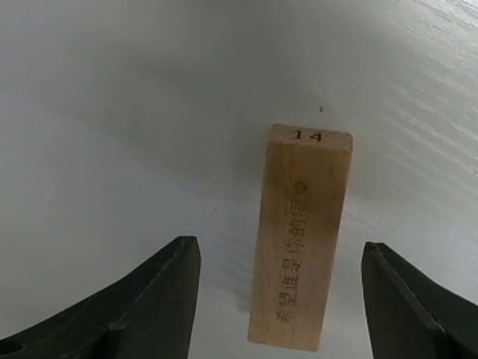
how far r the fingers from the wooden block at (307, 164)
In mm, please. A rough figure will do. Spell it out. twenty-eight millimetres
